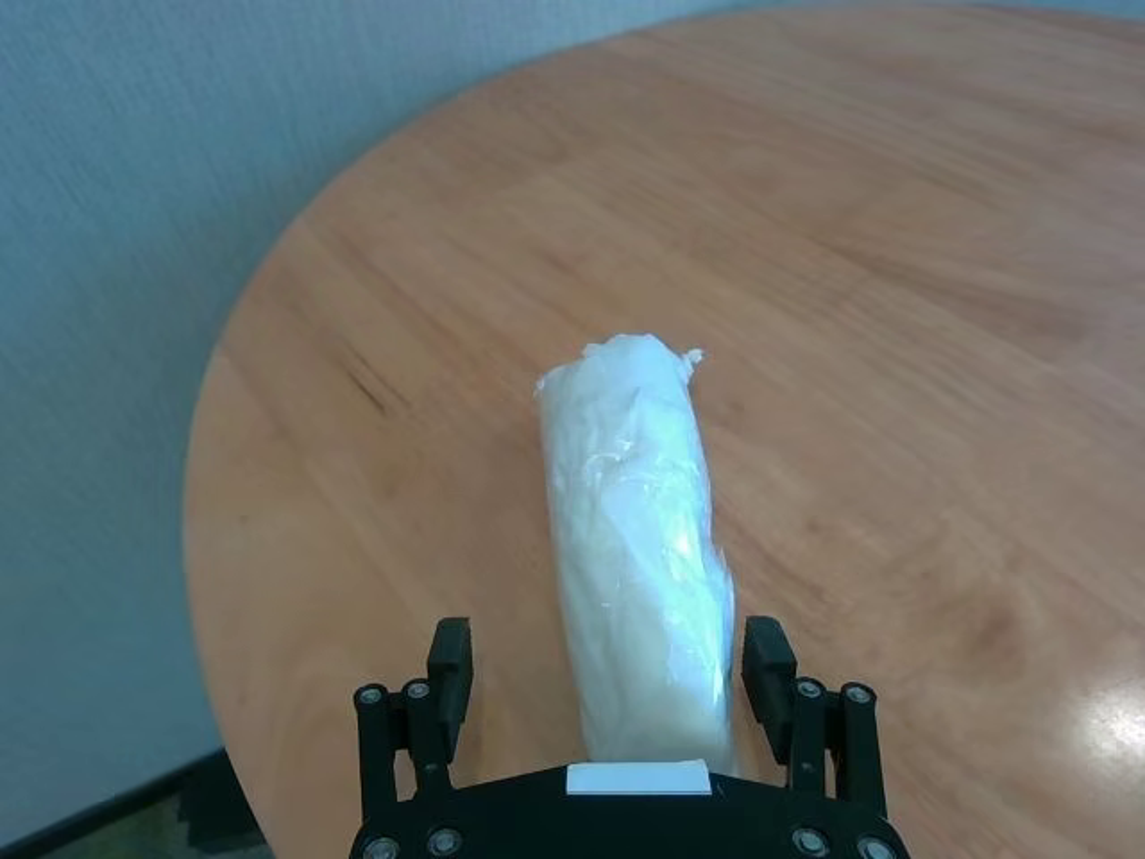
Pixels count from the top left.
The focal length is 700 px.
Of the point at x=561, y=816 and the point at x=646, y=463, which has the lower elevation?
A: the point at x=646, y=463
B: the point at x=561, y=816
A
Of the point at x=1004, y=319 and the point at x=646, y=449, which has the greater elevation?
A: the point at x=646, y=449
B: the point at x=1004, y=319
A
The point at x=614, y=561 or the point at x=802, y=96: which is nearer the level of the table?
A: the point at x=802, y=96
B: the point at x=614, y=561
A
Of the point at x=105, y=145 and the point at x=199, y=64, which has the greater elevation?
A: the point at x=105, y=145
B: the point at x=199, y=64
B
